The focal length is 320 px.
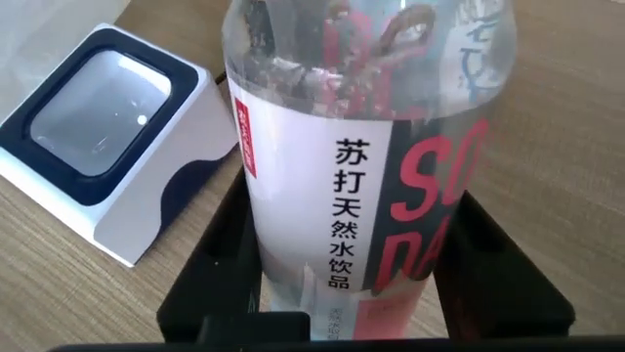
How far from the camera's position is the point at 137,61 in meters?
0.211

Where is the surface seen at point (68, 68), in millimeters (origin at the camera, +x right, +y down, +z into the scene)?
(-162, -71, 208)

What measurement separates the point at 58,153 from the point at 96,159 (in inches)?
0.92

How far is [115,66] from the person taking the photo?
0.689 feet

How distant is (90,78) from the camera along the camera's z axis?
20.7 centimetres

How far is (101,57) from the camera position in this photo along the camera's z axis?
0.213 meters

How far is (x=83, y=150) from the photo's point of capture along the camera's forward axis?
184 millimetres

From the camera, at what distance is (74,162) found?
7.04 inches

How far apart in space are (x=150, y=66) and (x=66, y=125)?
0.206 ft

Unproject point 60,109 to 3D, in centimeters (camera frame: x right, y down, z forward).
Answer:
(-15.9, -4.2, 19.8)

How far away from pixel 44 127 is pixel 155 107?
6.8cm

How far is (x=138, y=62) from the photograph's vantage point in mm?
210

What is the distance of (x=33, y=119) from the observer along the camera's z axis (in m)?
0.193

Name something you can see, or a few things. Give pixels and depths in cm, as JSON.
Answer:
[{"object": "scanner", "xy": [93, 147], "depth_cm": 18.5}]

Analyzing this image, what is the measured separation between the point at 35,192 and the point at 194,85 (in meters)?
0.107
